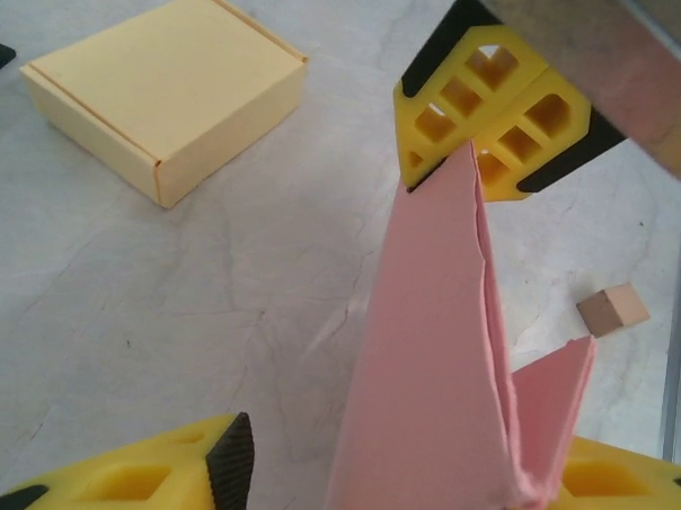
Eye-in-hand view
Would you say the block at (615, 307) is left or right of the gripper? Right
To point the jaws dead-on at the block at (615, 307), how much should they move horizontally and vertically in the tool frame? Right: 19.0 centimetres, down: 9.3 centimetres
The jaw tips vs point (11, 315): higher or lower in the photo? Lower
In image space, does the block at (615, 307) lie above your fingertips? Yep
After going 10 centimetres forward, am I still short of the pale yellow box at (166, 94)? Yep
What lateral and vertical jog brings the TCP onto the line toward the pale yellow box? Left: 11.9 centimetres, up: 5.1 centimetres
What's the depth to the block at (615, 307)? 32.1 centimetres
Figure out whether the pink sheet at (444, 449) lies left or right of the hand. Right
